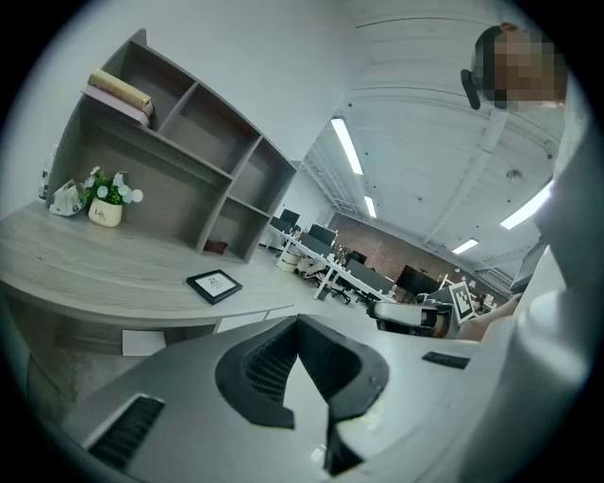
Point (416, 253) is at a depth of 166.2 inches.
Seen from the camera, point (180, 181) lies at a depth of 17.5 inches.
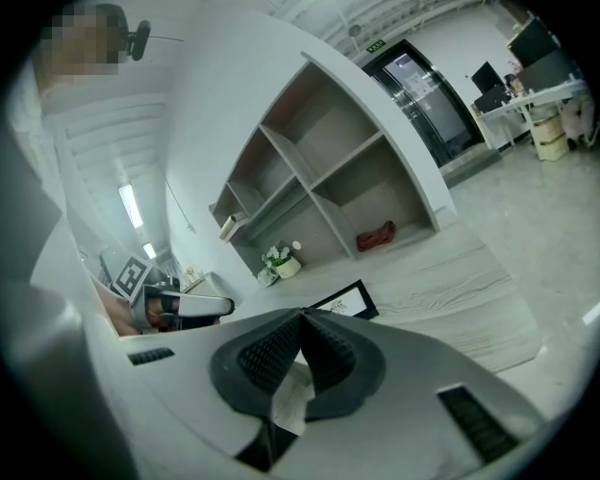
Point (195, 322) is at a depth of 6.7 inches.
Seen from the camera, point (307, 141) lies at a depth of 18.2 inches.
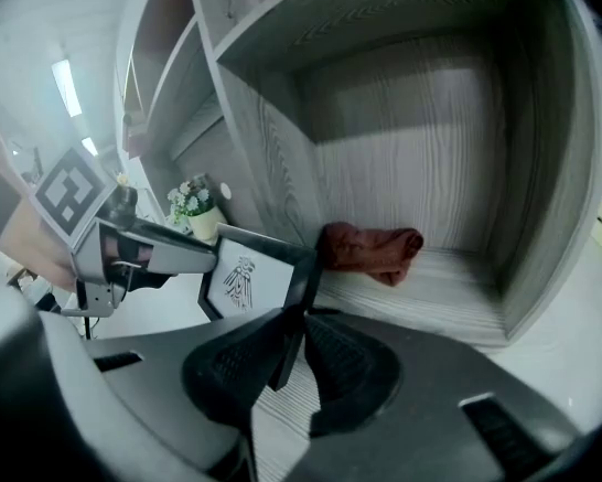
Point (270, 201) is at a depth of 6.5 inches.
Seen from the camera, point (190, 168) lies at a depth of 18.5 inches.
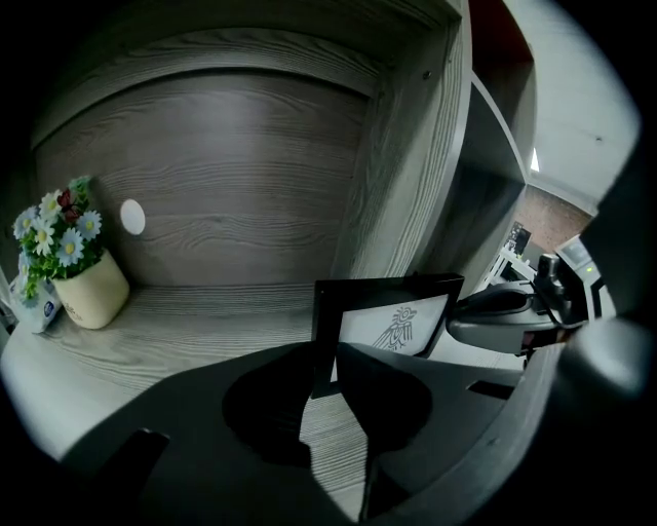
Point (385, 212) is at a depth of 5.2 inches.
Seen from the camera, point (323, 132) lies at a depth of 5.8 inches.
